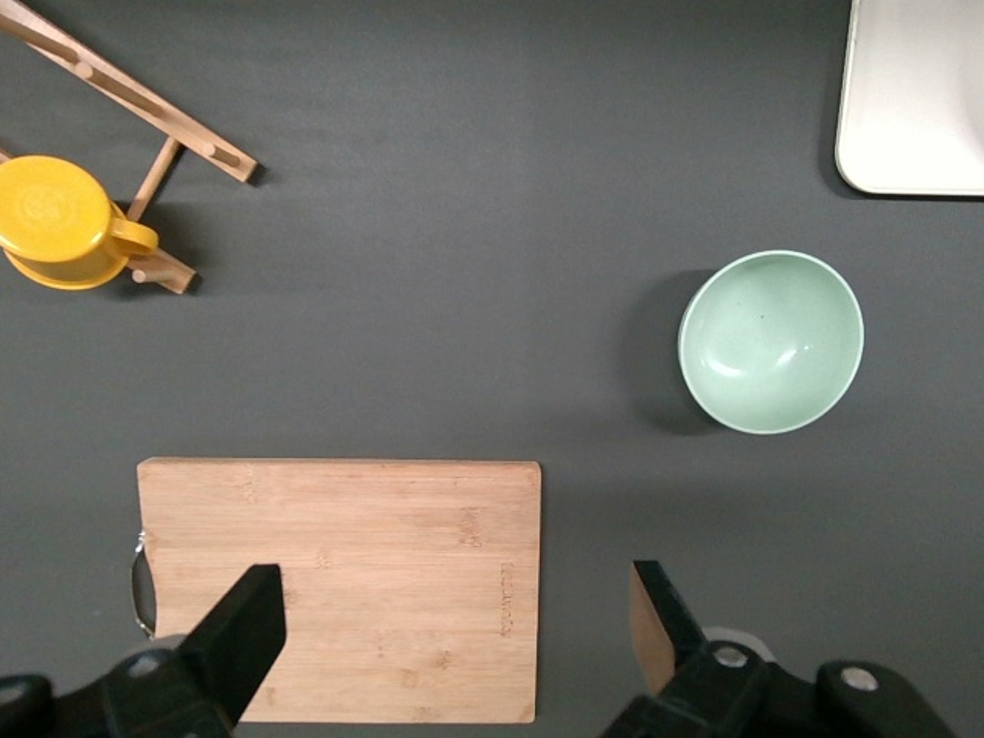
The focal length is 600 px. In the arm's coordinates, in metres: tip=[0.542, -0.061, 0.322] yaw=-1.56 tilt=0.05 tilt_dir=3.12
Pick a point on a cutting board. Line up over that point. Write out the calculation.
Cutting board: pixel (408, 560)
Going straight down, the gripper lands at: (484, 396)
Offset right in the image ~ -0.066 m
Offset up in the image ~ -0.136 m
Image right, in the arm's axes = (cos(yaw), sin(yaw)) = (cos(-1.56), sin(-1.56)) = (0.011, -1.000)
Image up, in the arm's axes = (-sin(yaw), cos(yaw)) = (1.000, 0.011)
Move = offset right * image right + offset up * image up = -0.066 * (0.011, -1.000) + (-0.136) * (1.000, 0.011) = (-0.137, 0.065) m
Target = tip + move = (0.542, -0.061) + (-0.137, 0.065) = (0.405, 0.004) m
Distance to move = sqrt((-0.137)**2 + 0.065**2) = 0.152 m
Already lined up (within 0.02 m)? 0.152 >= 0.02, so no
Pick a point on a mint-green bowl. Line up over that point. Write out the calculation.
Mint-green bowl: pixel (774, 326)
Going straight down, the gripper lands at: (484, 396)
Offset right in the image ~ 0.230 m
Offset up in the image ~ 0.054 m
Image right, in the arm's axes = (cos(yaw), sin(yaw)) = (cos(-1.56), sin(-1.56)) = (0.011, -1.000)
Image up, in the arm's axes = (-sin(yaw), cos(yaw)) = (1.000, 0.011)
Move = offset right * image right + offset up * image up = 0.230 * (0.011, -1.000) + 0.054 * (1.000, 0.011) = (0.057, -0.229) m
Target = tip + move = (0.542, -0.061) + (0.057, -0.229) = (0.599, -0.290) m
Distance to move = sqrt(0.057**2 + (-0.229)**2) = 0.236 m
Already lined up (within 0.02 m)? 0.236 >= 0.02, so no
